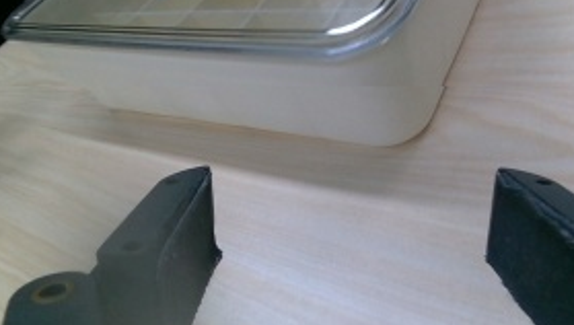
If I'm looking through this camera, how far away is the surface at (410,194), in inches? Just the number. 8.4
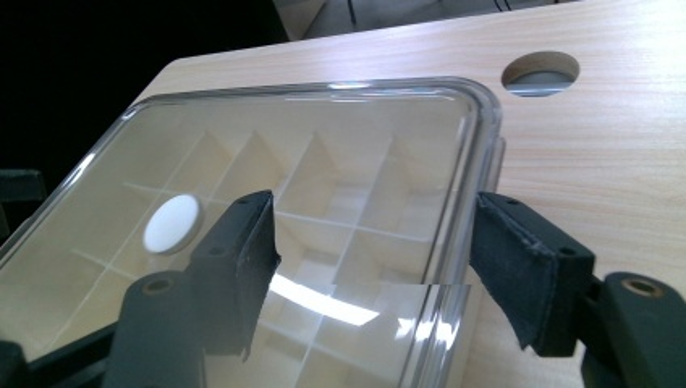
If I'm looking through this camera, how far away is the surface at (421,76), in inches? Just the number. 11.9
